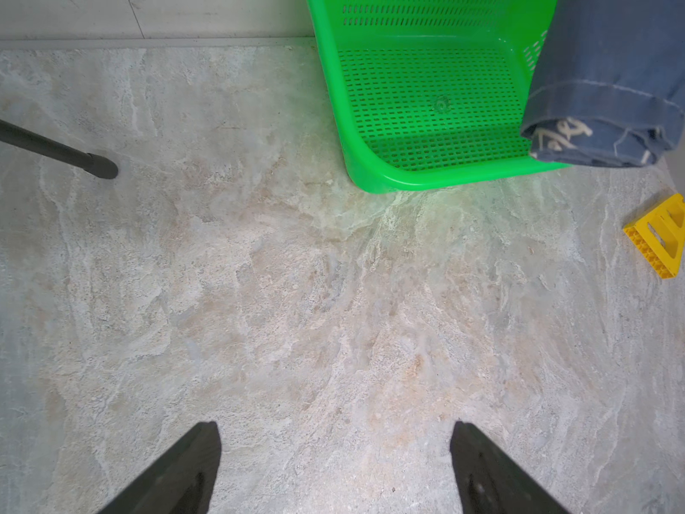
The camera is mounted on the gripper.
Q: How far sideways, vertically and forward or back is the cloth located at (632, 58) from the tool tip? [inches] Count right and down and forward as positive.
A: (+6.4, -4.4, +5.1)
